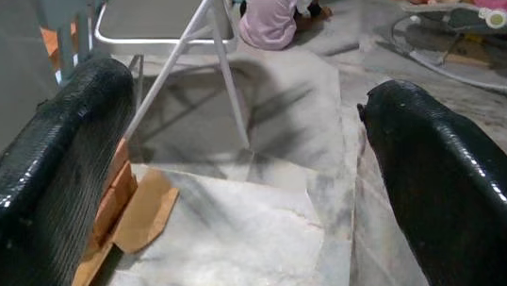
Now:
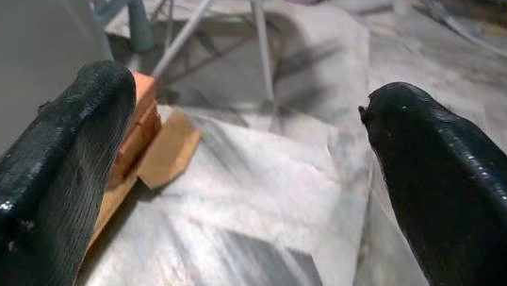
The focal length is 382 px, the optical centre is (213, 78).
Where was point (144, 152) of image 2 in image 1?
[120, 215]
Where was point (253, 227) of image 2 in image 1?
[237, 285]
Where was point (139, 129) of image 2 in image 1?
[113, 192]
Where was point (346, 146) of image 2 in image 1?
[326, 189]
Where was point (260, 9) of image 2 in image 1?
[225, 61]
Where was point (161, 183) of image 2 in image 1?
[139, 247]
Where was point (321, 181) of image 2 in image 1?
[304, 228]
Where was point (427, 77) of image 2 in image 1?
hidden
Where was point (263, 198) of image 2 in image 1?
[246, 253]
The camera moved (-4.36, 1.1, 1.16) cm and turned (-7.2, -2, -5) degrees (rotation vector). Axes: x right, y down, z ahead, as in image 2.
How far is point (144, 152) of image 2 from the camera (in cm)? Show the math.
Match in image 1: (120, 215)
Lens distortion: small
With the camera's turn undone = (120, 215) rotated by (7.2, 2, 5) degrees = (128, 155)
Shift in x = 128 - 144 = -16 px
Pixels from centre = 128 - 213 = -85 px
Depth = (focal length × move right - pixels from centre × move ahead) / shift = (382 × (-4.36) - (-85) × 1.16) / (-16) = (-1665.52 - (-98.6)) / (-16) = -1566.92 / (-16) = 97.9 cm
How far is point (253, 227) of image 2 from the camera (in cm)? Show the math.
Match in image 1: (237, 285)
Lens distortion: small
With the camera's turn undone = (237, 285) rotated by (7.2, 2, 5) degrees = (234, 229)
Shift in x = 234 - 253 = -19 px
Pixels from centre = 234 - 213 = 21 px
Depth = (focal length × move right - pixels from centre × move ahead) / shift = (382 × (-4.36) - 21 × 1.16) / (-19) = (-1665.52 - 24.36) / (-19) = -1689.88 / (-19) = 88.9 cm
